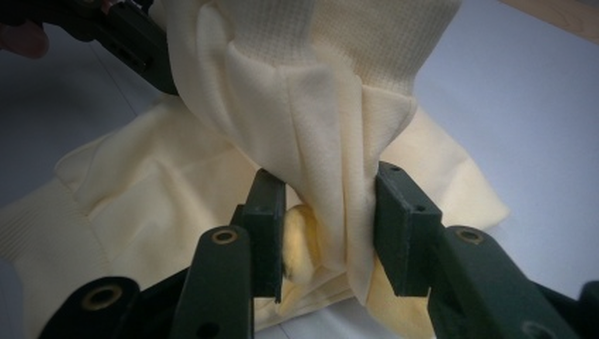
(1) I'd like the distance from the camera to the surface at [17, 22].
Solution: It's 153 millimeters away.
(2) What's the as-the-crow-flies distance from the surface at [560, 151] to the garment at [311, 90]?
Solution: Roughly 184 millimeters in a straight line.
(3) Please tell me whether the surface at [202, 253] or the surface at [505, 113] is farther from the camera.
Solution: Probably the surface at [505, 113].
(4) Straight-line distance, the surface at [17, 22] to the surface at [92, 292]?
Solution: It's about 173 millimeters.
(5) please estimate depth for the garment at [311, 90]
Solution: Its depth is about 75 millimeters.
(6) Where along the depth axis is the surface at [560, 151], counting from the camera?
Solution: 179 millimeters.
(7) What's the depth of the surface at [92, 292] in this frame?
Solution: I'd say 54 millimeters.
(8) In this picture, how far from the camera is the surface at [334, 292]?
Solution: I'd estimate 127 millimeters.
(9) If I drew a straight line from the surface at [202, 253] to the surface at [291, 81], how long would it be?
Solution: Estimated: 43 millimeters.
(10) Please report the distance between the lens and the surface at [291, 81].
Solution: It's 73 millimeters away.
